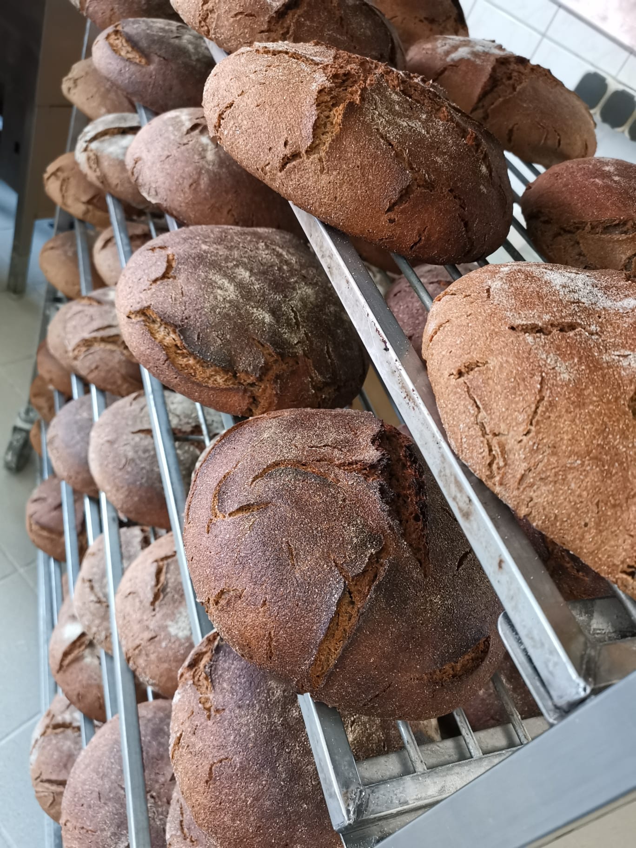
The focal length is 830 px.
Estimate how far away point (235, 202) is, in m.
0.827
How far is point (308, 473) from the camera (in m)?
0.564
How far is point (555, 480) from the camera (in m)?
0.454
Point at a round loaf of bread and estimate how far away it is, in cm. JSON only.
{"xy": [340, 566], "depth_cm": 53.3}
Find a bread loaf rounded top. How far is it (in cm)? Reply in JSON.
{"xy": [364, 149], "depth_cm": 59.6}
